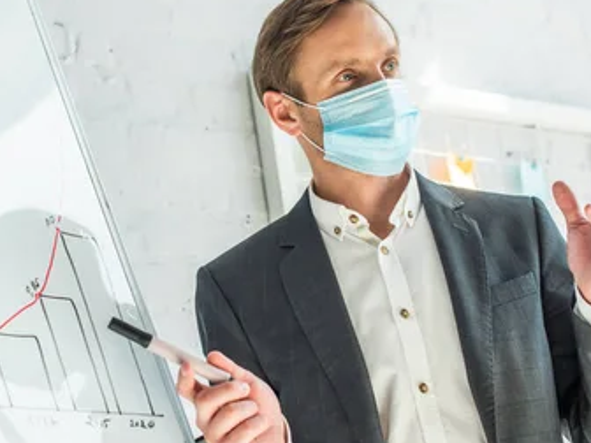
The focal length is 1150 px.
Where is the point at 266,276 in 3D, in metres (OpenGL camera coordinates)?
(-0.03, -0.06, -1.34)

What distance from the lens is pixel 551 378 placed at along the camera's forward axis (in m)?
1.28

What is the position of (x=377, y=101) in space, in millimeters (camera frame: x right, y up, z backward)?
(94, 139, -1333)

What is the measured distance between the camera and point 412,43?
2.06 metres

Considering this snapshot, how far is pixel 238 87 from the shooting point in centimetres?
175

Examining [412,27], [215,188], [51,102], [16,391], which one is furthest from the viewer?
[412,27]

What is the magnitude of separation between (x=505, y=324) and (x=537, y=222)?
148 millimetres

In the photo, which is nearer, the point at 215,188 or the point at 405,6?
the point at 215,188

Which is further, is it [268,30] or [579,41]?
[579,41]

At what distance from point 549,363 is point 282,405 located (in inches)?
11.7

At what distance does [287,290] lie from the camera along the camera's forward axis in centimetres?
132

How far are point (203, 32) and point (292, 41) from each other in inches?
15.4

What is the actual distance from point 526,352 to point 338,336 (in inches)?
8.0

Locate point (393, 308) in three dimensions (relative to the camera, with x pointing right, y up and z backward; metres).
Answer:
(0.11, -0.10, -1.30)

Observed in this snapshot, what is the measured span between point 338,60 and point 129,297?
0.38 meters

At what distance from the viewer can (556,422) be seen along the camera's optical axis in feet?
4.16

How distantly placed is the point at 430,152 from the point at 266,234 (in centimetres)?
67

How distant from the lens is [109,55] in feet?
5.29

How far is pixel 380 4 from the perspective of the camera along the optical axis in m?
2.04

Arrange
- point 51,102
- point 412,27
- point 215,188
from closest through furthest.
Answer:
point 51,102, point 215,188, point 412,27

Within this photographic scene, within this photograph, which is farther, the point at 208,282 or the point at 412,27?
the point at 412,27

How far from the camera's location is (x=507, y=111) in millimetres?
2132

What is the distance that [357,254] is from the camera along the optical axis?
1349 millimetres
